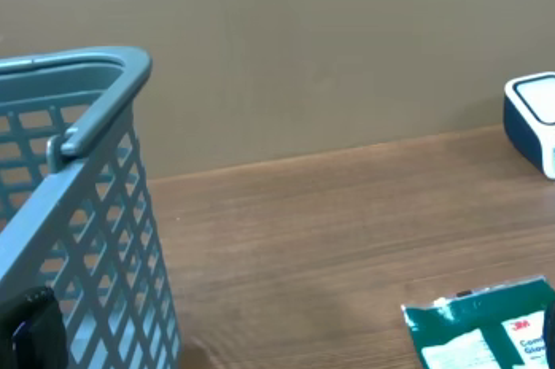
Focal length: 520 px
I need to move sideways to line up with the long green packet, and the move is 13.6 cm to the right.
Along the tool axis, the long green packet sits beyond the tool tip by 24.0 cm.
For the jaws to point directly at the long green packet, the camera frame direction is down.
